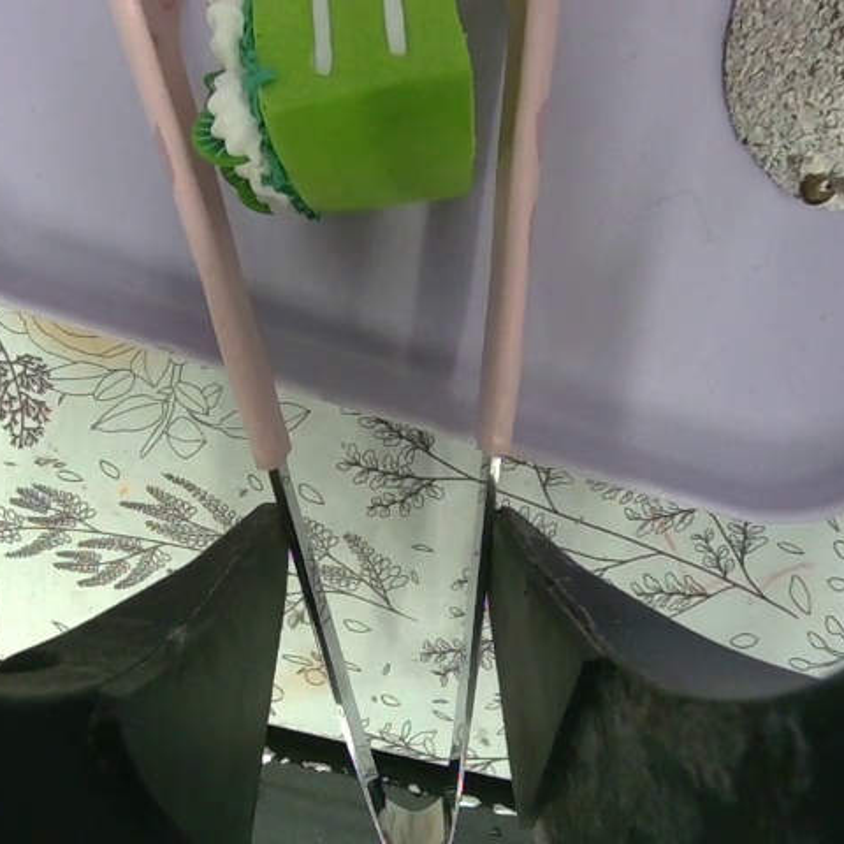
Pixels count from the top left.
Operator: To be placed on the lilac rectangular tray at pixel <691, 350>, does the green cake at pixel <361, 87> have to go down or up in the frame?
Robot: down
Operator: which direction in depth does the green cake at pixel <361, 87> travel to get to the lilac rectangular tray at pixel <691, 350>: farther from the camera or closer to it?
Robot: farther
Operator: Direction check: does moving the lilac rectangular tray at pixel <691, 350> to the green cake at pixel <361, 87> mean going left or right in the image?
Robot: left
